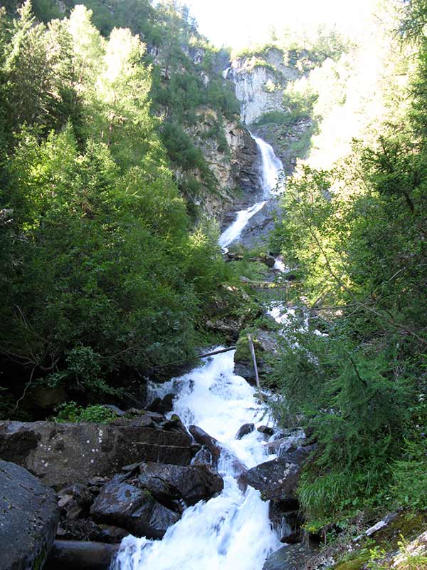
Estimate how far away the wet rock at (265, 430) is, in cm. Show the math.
Edge pixels: (257, 427), (274, 433)
Actual size: about 41.0 cm
Size in pixels = sqrt((274 - 257)^2 + (433 - 427)^2) = 18 px
Focal length: about 410 px
Depth = focal length * actual size / size in pixels = 410 * 41.0 / 18 = 933.9 cm
